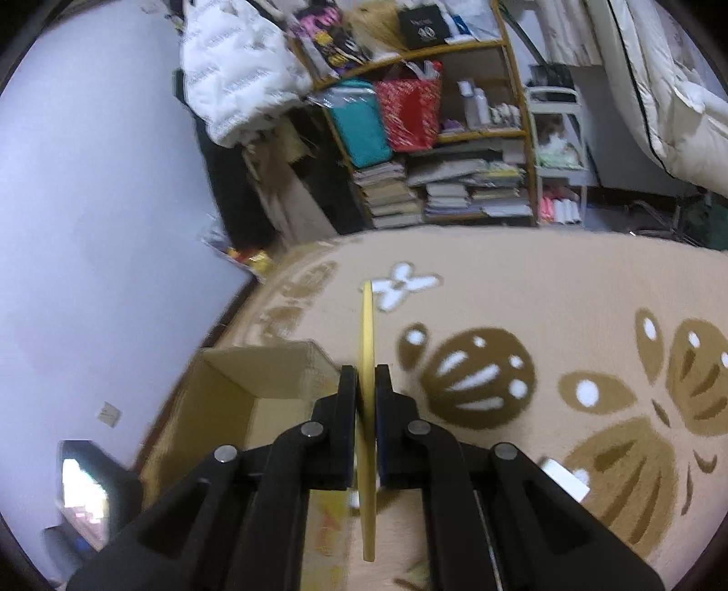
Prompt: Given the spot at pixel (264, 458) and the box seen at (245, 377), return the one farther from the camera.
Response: The box seen at (245, 377).

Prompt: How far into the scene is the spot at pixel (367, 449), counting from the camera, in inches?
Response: 4.0 inches.

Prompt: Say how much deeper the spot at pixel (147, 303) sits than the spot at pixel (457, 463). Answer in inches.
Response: 31.6 inches.

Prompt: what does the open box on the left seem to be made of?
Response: Cardboard, by the look of it

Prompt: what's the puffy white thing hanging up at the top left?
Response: It looks like a quilted puffer jacket.

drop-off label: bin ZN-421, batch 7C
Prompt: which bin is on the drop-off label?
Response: The label says bin ZN-421.

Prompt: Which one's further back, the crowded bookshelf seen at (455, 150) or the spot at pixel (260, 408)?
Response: The crowded bookshelf seen at (455, 150).

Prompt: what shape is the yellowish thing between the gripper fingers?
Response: It's long, thin and straight, like a stick.

